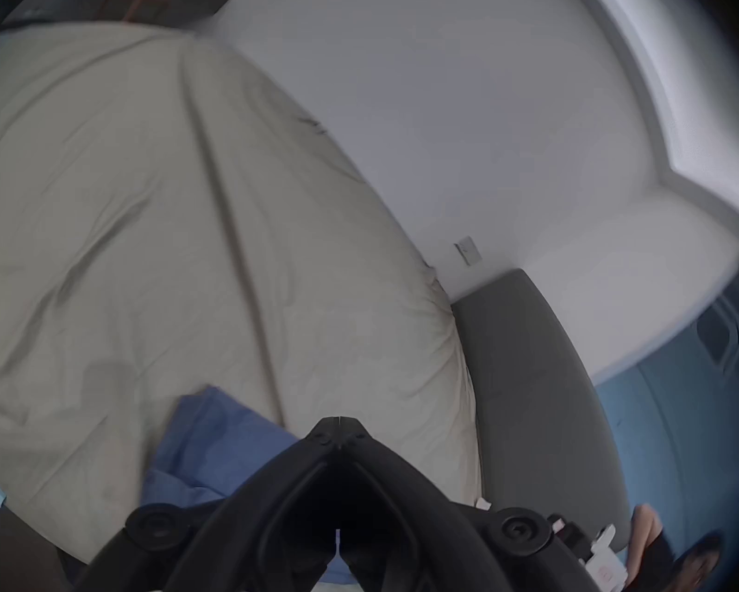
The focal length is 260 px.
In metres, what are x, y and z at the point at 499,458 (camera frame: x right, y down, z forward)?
(0.489, 0.575, 0.767)

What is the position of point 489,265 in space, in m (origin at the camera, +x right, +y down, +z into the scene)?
(0.733, -0.189, 1.503)

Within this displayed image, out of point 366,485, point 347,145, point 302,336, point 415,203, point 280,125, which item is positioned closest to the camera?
point 366,485

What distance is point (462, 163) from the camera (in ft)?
3.91

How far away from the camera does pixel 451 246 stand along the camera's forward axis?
4.805ft

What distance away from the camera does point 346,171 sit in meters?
1.07

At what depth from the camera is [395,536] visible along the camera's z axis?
5.6 cm

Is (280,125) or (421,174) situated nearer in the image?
(280,125)

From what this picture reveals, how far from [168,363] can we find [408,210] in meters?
1.35

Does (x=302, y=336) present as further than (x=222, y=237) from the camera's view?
Yes

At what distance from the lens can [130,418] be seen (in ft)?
0.47

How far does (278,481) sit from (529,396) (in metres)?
1.09

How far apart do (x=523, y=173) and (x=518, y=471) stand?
4.470ft

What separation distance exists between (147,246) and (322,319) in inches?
11.68

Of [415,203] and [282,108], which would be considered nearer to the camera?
[282,108]

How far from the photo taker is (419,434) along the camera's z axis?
542mm

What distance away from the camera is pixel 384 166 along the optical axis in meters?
1.25

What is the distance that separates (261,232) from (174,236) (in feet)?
0.54

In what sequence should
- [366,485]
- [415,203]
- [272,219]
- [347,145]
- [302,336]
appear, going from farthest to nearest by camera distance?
[415,203], [347,145], [272,219], [302,336], [366,485]

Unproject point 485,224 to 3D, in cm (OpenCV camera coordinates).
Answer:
(65.6, -39.9, 136.3)

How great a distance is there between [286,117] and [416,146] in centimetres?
64.9

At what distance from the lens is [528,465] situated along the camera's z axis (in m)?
0.68

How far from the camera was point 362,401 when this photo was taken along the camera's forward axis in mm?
429
